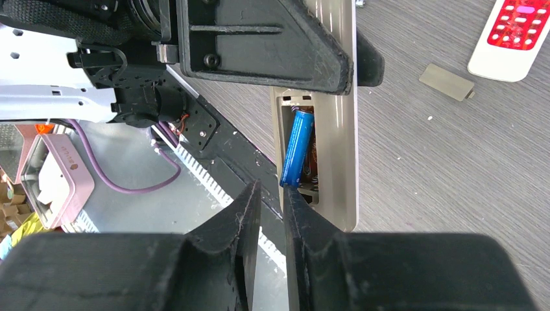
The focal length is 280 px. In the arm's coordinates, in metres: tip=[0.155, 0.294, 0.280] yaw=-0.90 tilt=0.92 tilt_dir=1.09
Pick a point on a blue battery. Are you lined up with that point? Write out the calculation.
Blue battery: pixel (302, 126)
Where the gripper would land if lowered straight down: (366, 157)
Error right in the picture ≈ 0.016 m, ignoring height (the point only appears left of the landing spot because of the viewpoint)
Error up in the picture ≈ 0.032 m
Picture right, in the arm's axes = (cos(yaw), sin(yaw)) = (cos(-0.90), sin(-0.90)) = (0.622, -0.783)
Picture up, in the arm's axes = (-sin(yaw), cos(yaw)) = (0.783, 0.622)
Move = error right · picture right + error up · picture up = 0.016 · (0.622, -0.783) + 0.032 · (0.783, 0.622) = (0.035, 0.007) m
Goal = tip + move = (0.155, 0.294) + (0.035, 0.007) = (0.190, 0.301) m
Distance to move = √(0.035² + 0.007²) = 0.036 m
Lined up (within 0.02 m)? 0.036 ≥ 0.02, so no
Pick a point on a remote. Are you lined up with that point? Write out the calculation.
Remote: pixel (516, 28)
Where the gripper would land if lowered straight down: (366, 157)
Error right in the picture ≈ 0.150 m
Error up in the picture ≈ 0.140 m
Picture right, in the arm's axes = (cos(yaw), sin(yaw)) = (cos(-0.90), sin(-0.90)) = (0.622, -0.783)
Picture up, in the arm's axes = (-sin(yaw), cos(yaw)) = (0.783, 0.622)
Move = error right · picture right + error up · picture up = 0.150 · (0.622, -0.783) + 0.140 · (0.783, 0.622) = (0.203, -0.030) m
Goal = tip + move = (0.155, 0.294) + (0.203, -0.030) = (0.358, 0.264) m
Distance to move = √(0.203² + (-0.030)²) = 0.205 m
Lined up (within 0.02 m)? 0.205 ≥ 0.02, so no
